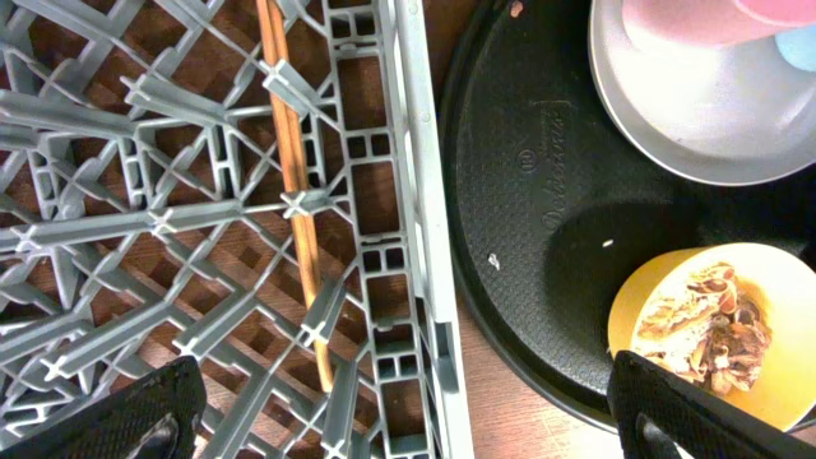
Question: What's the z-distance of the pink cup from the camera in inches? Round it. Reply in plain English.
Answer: Its depth is about 7 inches.

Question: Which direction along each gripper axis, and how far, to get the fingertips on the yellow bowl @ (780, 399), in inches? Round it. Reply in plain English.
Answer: Shift 9 inches right, 6 inches down and 5 inches forward.

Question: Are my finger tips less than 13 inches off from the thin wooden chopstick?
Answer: yes

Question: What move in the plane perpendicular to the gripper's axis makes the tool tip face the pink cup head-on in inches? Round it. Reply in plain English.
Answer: 6 inches right and 3 inches up.

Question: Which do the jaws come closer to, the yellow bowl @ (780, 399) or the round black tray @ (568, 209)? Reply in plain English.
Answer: The round black tray.

